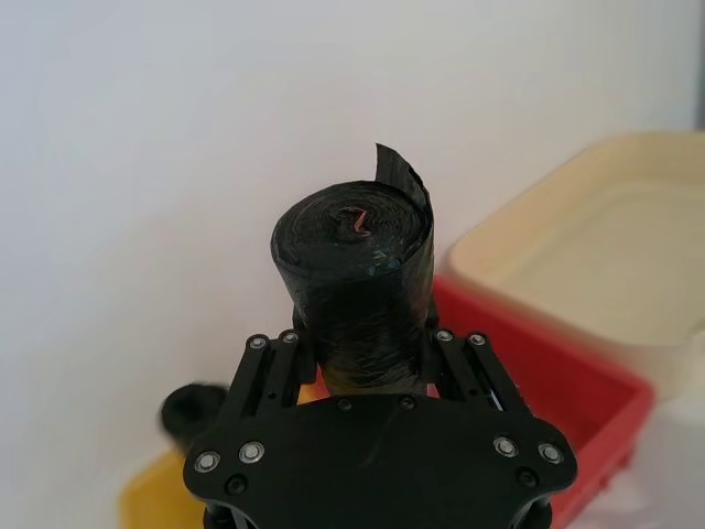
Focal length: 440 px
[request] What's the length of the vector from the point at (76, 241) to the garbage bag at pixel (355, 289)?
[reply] 24.9 cm.
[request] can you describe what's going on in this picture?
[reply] a black robotic gripper is holding up a roll of thin black plastic in front of a plain white wall. behind it there's a red container and a cream-coloured tray or tub on the right, plus something yellow and a blurry dark object at the lower left.
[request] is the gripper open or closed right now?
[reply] it's partly open, with its fingers around a black roll.
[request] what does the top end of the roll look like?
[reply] it shows a spiral of tightly wound layers with a bit of red in the middle.
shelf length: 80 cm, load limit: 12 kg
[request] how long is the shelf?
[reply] 80 cm
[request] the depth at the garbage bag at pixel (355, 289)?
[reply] 12.8 cm.
